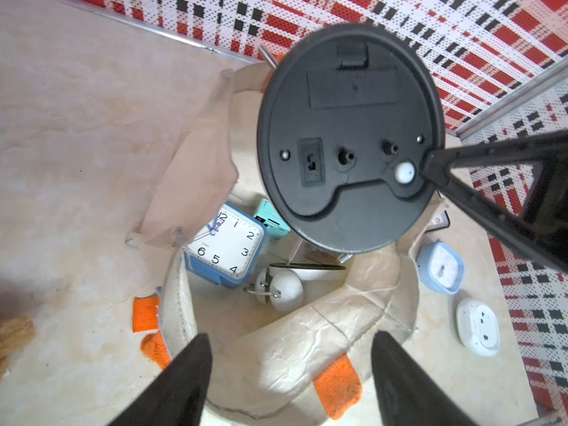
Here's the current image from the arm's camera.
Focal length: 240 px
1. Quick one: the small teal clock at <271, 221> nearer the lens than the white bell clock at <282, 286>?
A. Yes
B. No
B. No
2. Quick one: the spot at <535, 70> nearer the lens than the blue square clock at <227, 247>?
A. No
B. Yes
A. No
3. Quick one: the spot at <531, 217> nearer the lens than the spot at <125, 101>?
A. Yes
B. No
A. Yes
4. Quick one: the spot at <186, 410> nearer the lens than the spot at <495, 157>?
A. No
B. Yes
B. Yes
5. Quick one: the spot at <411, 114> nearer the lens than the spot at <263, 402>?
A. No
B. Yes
B. Yes
